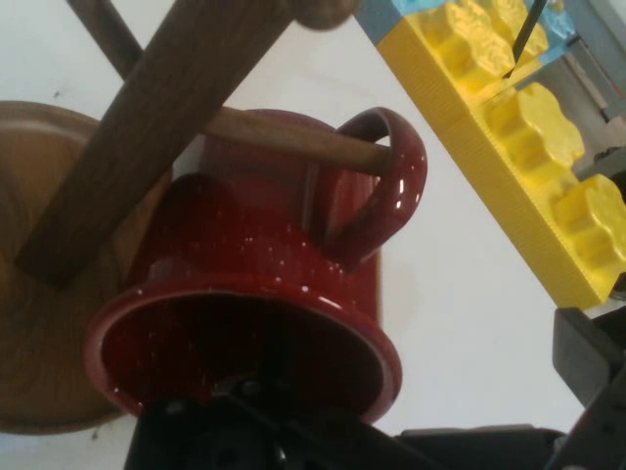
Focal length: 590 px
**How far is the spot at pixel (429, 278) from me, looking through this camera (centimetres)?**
About 41.0 cm.

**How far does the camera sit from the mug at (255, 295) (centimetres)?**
Somewhere near 15.2 cm.

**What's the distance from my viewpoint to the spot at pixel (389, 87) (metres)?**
Looks like 0.486 m.

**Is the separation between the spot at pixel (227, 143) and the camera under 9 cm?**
no

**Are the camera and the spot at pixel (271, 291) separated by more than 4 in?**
yes

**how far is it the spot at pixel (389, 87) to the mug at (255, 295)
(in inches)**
Straight line: 14.5 in.

